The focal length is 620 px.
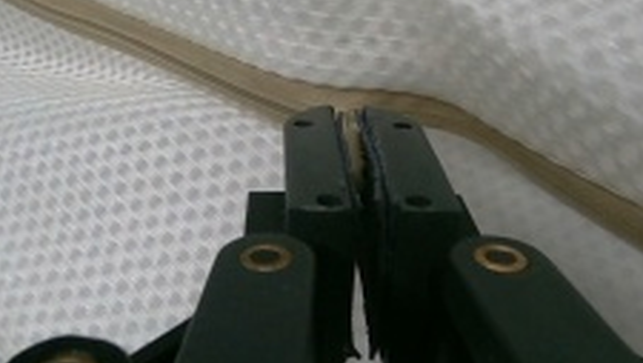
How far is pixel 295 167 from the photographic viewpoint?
8.6cm

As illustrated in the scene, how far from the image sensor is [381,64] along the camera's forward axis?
12.3 cm

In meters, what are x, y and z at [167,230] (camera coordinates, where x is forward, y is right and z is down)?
(0.131, -0.033, 0.010)

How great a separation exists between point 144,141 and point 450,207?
92mm

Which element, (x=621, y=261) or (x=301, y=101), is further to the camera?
(x=301, y=101)

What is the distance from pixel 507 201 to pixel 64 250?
96 millimetres

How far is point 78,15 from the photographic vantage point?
167mm

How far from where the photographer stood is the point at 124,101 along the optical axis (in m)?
0.160

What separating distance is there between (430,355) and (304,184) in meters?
0.027

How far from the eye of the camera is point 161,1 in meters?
0.155

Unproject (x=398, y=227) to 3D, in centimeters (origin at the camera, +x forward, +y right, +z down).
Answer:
(7.6, 0.9, 0.5)

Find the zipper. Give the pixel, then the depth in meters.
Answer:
(118, 44), 0.165 meters

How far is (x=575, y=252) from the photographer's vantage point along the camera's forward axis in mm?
105

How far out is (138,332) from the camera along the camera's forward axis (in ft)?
0.403

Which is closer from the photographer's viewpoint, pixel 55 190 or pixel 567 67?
pixel 567 67

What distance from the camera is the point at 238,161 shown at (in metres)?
0.135

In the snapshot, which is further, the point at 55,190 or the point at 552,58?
the point at 55,190

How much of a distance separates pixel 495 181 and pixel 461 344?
47 millimetres
